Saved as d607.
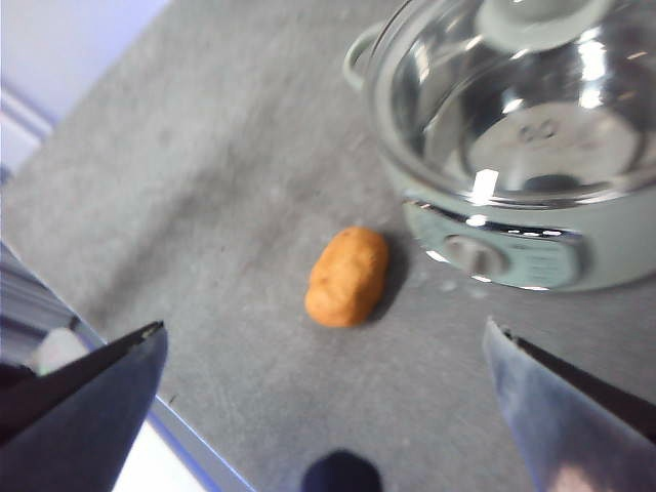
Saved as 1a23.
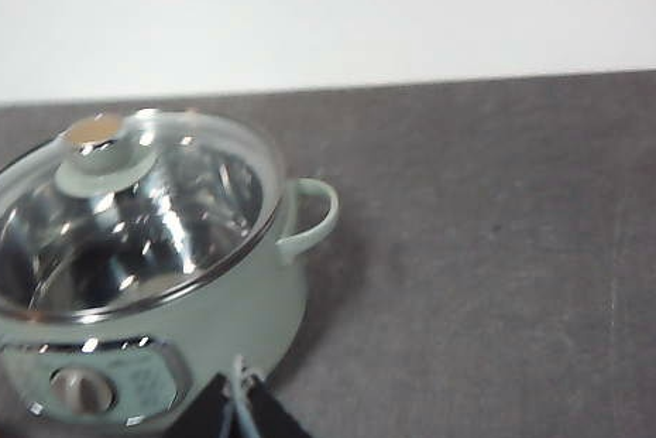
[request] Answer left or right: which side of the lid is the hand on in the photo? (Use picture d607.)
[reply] left
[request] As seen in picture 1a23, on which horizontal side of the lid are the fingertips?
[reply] right
